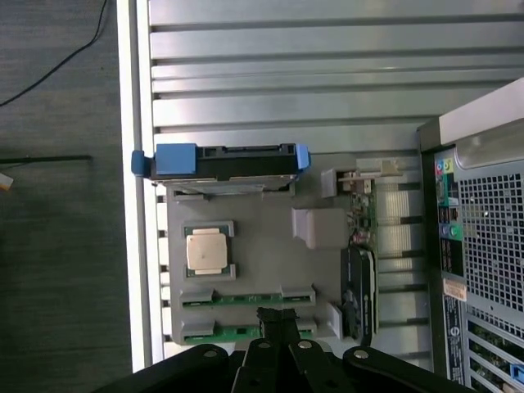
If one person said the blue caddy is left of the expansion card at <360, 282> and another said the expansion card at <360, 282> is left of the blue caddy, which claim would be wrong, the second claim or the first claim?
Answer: the second claim
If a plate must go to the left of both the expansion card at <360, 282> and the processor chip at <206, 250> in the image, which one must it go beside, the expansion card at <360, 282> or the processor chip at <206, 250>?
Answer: the processor chip
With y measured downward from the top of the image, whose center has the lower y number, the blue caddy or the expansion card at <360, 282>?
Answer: the blue caddy
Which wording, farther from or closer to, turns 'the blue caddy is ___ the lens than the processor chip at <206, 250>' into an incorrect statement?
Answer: farther from
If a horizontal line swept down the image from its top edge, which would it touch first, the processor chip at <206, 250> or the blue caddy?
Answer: the blue caddy
